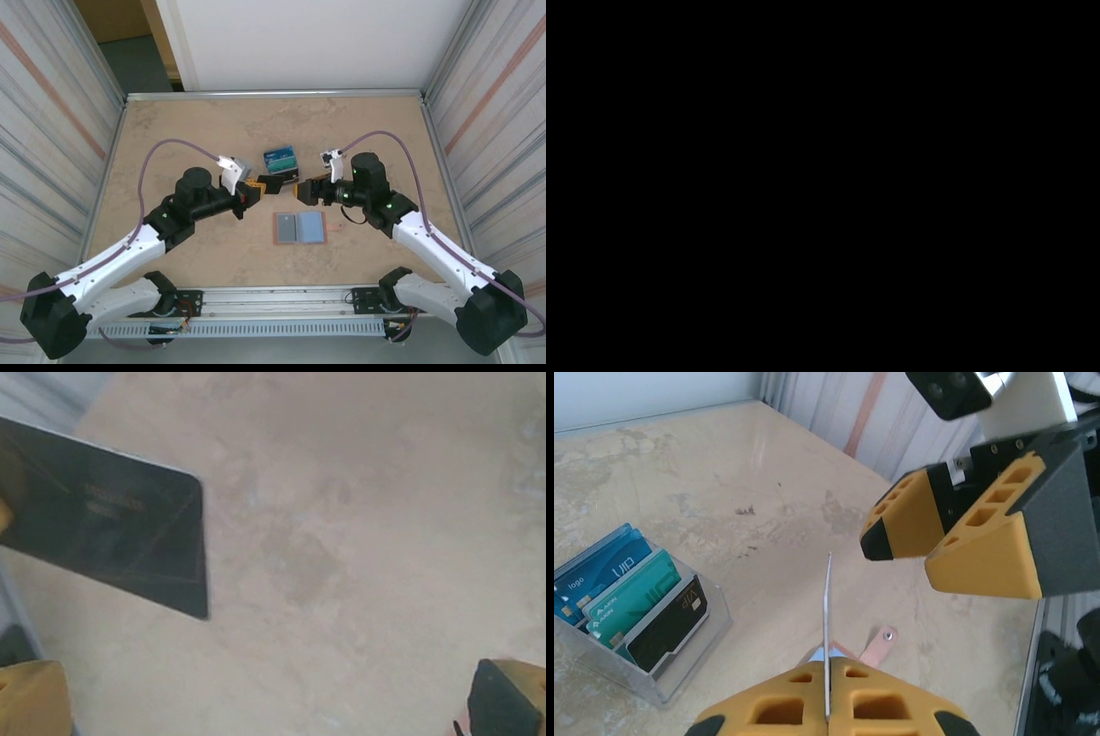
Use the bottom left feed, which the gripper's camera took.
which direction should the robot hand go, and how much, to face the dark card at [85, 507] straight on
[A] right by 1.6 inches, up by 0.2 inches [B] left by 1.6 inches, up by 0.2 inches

B

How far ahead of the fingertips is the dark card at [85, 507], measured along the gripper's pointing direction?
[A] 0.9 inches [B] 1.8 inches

B

